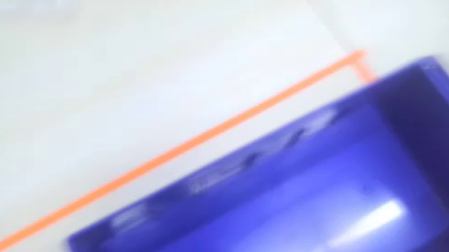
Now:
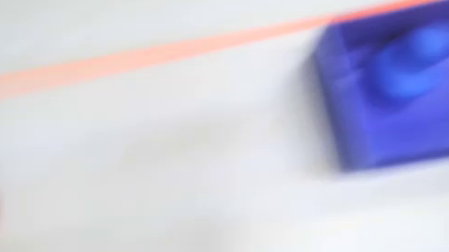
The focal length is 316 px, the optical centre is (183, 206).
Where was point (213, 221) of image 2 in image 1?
out of view
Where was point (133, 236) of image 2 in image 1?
out of view
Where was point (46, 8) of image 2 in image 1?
out of view
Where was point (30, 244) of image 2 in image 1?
out of view
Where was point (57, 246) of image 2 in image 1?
out of view
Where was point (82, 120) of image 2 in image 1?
out of view
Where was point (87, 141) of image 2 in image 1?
out of view
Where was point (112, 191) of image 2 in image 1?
out of view
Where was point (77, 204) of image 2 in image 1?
out of view
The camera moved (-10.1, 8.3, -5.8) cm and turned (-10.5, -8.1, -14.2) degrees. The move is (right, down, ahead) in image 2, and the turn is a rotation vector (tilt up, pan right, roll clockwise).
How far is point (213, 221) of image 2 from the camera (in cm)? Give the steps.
In image 1: out of view, so can't triangulate
Depth by eye ≈ 26.3 cm
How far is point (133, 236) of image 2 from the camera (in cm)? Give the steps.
In image 1: out of view, so can't triangulate
Depth by eye ≈ 26.2 cm
